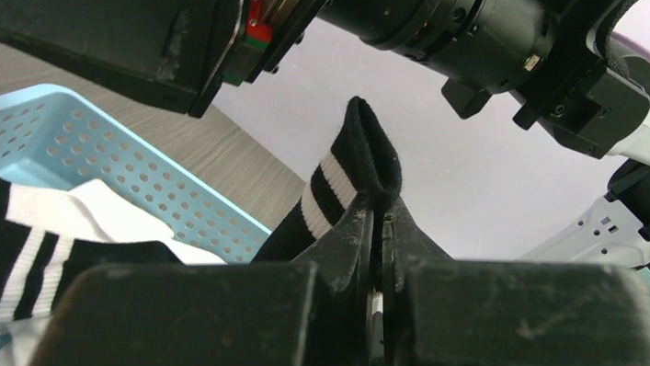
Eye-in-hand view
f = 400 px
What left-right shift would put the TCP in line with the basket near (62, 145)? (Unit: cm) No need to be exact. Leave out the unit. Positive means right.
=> -28
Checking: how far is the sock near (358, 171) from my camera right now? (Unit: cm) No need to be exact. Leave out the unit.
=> 15
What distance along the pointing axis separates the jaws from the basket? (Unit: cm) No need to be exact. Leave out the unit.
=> 15
